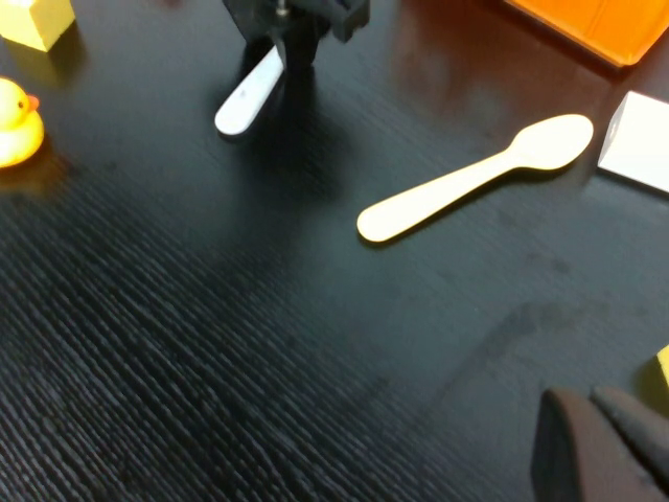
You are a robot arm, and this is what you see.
i need the depth for the yellow duck @ (17, 126)
a: 20.8 cm b: 35.7 cm
b
In terms of distance to the camera, which is greater: the spot at pixel (632, 351) or the fork @ (249, 95)?
a: the spot at pixel (632, 351) b: the fork @ (249, 95)
b
How far away does the spot at pixel (71, 359) sit from the point where this was shot?
a: 19.1 cm b: 11.3 cm c: 32.5 cm d: 6.6 cm
c
how far between the fork @ (249, 95) and the spot at pixel (632, 351)
a: 43.2 cm b: 67.7 cm c: 17.5 cm d: 27.5 cm
d
When you look at this photo, can you tell me which of the two, the spot at pixel (596, 21) or the spot at pixel (307, 433), is positioned farther away from the camera that took it?
a: the spot at pixel (307, 433) b: the spot at pixel (596, 21)
b
Distance, the yellow duck @ (17, 126) to the spot at pixel (596, 21)?
a: 149.9 cm b: 74.9 cm c: 37.4 cm
c
